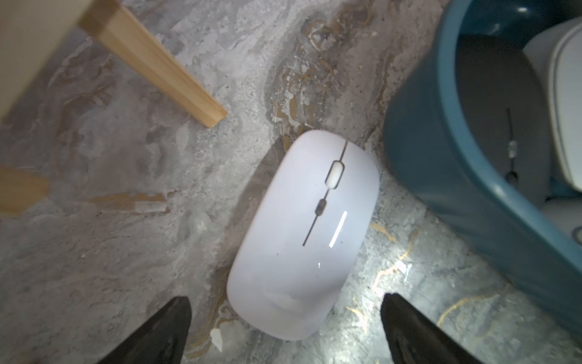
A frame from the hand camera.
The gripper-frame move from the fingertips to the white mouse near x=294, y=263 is zero centimetres right, one centimetre up and one centimetre forward.
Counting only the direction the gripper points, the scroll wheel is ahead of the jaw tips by three centimetres.
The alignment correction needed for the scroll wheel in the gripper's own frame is two centimetres right and four centimetres up.
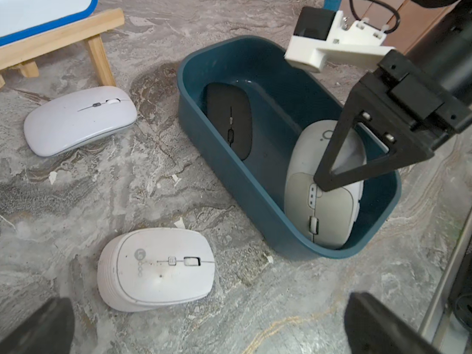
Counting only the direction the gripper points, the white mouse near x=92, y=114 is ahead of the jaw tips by twenty-one centimetres.
